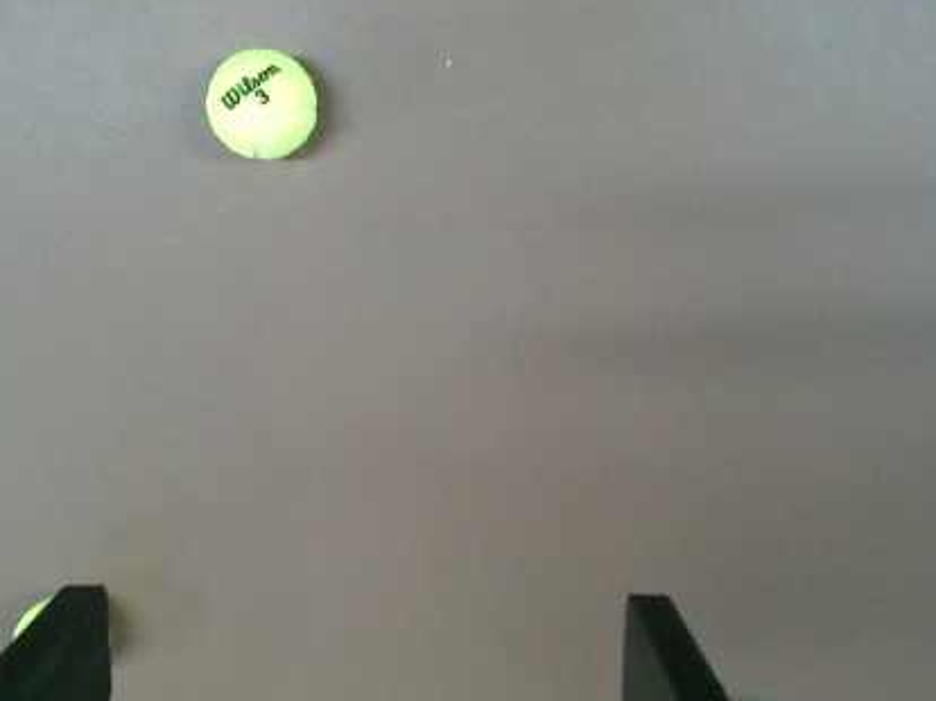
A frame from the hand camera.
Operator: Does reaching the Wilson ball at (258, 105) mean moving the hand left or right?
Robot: Pretty sure it's left.
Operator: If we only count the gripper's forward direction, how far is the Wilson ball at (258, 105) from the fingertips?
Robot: 14.8 inches.
